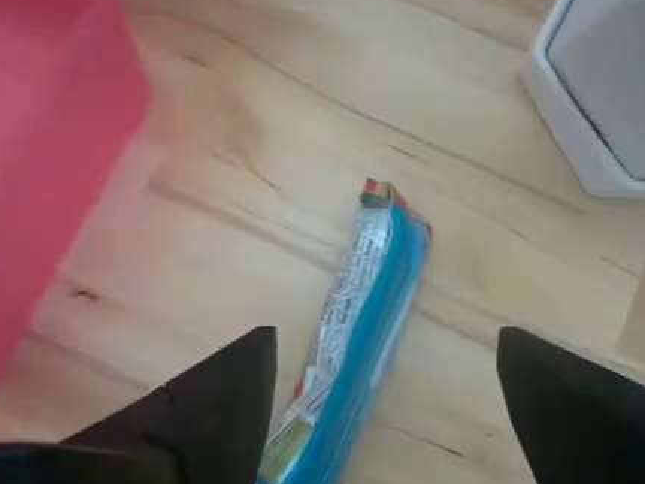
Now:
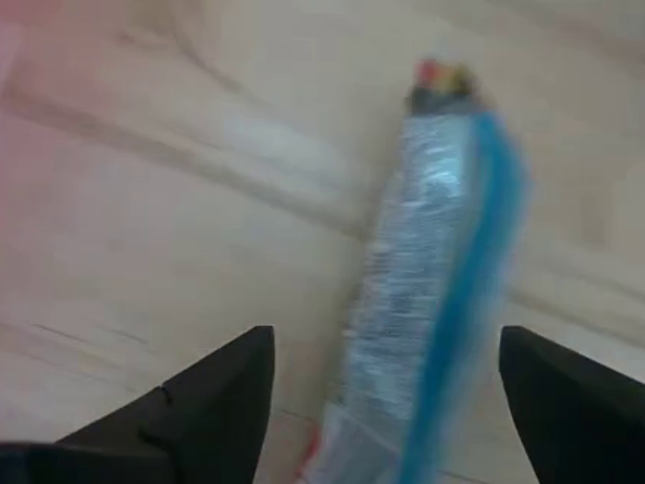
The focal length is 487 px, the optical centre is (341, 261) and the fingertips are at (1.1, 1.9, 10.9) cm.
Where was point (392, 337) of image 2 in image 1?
[342, 323]
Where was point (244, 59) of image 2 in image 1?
[279, 170]
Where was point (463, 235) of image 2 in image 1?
[381, 268]
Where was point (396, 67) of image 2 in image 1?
[357, 180]
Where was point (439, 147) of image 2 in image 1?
[374, 223]
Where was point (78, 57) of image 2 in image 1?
[191, 165]
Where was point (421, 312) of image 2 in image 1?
[358, 310]
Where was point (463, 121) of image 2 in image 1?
[387, 211]
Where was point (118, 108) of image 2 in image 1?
[210, 194]
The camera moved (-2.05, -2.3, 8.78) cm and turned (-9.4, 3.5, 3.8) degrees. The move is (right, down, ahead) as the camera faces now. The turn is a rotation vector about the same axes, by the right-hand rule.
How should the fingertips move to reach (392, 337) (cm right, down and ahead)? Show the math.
Same point in image 1: (342, 323)
Lens distortion: small
Corrected for the turn = (342, 323) rotated by (9.4, -3.5, -3.8) degrees = (314, 244)
Parallax in y = 244 − 337 = -93 px
Pixels from centre = 244 − 261 = -17 px
Depth = (focal length × move down − pixels from centre × move ahead) ÷ parallax = (487 × (-2.3) − (-17) × 8.78) ÷ (-93) = (-1120.1 − (-149.26)) ÷ (-93) = -970.84 ÷ (-93) = 10.4 cm
Right of the camera = (x − centre x) × depth ÷ focal length = (392 − 341) × 10.4 ÷ 487 = 1.1 cm
Down from the camera = (y − centre y) × depth ÷ focal length = (337 − 261) × 10.4 ÷ 487 = 1.6 cm
Offset = (right, down, depth) − fingertips = (1.1, 1.6, 10.4) − (1.1, 1.9, 10.9) = (0.0, -0.3, -0.5) cm
Between the fingers? yes
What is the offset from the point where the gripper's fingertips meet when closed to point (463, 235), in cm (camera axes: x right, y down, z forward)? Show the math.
Same point in image 1: (381, 268)
Lens distortion: small
Corrected for the turn = (381, 268) rotated by (9.4, -3.5, -3.8) degrees = (349, 186)
Parallax in x = 349 − 463 = -114 px
Pixels from centre = 349 − 341 = 8 px
Depth = (focal length × move right − pixels from centre × move ahead) ÷ parallax = (487 × (-2.05) − 8 × 8.78) ÷ (-114) = (-998.35 − 70.24) ÷ (-114) = -1068.59 ÷ (-114) = 9.4 cm
Right of the camera = (x − centre x) × depth ÷ focal length = (463 − 341) × 9.4 ÷ 487 = 2.4 cm
Down from the camera = (y − centre y) × depth ÷ focal length = (235 − 261) × 9.4 ÷ 487 = -0.5 cm
Offset = (right, down, depth) − fingertips = (2.4, -0.5, 9.4) − (1.1, 1.9, 10.9) = (1.3, -2.4, -1.5) cm
Between the fingers? no
